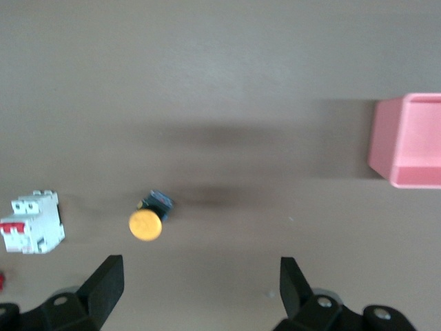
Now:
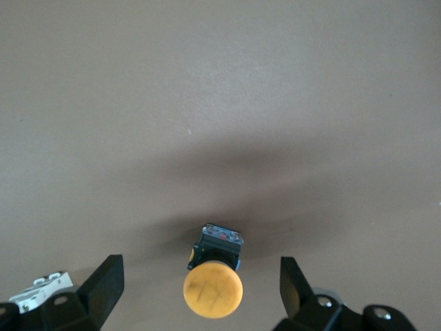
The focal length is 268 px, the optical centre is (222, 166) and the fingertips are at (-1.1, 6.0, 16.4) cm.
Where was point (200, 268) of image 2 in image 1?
[142, 212]
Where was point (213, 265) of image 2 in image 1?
[149, 212]
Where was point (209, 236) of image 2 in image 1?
[154, 198]
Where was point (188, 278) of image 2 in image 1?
[134, 214]
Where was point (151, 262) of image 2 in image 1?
[113, 202]
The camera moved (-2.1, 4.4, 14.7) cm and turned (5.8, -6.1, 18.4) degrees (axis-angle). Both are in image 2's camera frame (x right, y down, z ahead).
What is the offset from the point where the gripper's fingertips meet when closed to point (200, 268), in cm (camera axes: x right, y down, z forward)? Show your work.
Same point in image 1: (142, 212)
Lens distortion: small, but there's too little parallax to triangulate reliably
Depth by eye ≈ 16.9 cm
Right of the camera = (x - centre x) × depth / focal length = (200 - 222) × 16.9 / 268 = -1.4 cm
Down from the camera = (y - centre y) × depth / focal length = (268 - 166) × 16.9 / 268 = 6.4 cm
From the fingertips = (right, down, depth) - fingertips = (-1.4, 6.4, 16.9) - (-1.1, 6.0, 16.4) = (-0.3, 0.4, 0.5) cm
Between the fingers? yes
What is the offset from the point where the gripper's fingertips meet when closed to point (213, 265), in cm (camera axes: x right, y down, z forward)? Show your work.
Same point in image 1: (149, 212)
Lens distortion: small, but there's too little parallax to triangulate reliably
Depth by eye ≈ 17.0 cm
Right of the camera = (x - centre x) × depth / focal length = (213 - 222) × 17.0 / 268 = -0.6 cm
Down from the camera = (y - centre y) × depth / focal length = (265 - 166) × 17.0 / 268 = 6.3 cm
From the fingertips = (right, down, depth) - fingertips = (-0.6, 6.3, 17.0) - (-1.1, 6.0, 16.4) = (0.5, 0.3, 0.6) cm
Between the fingers? maybe
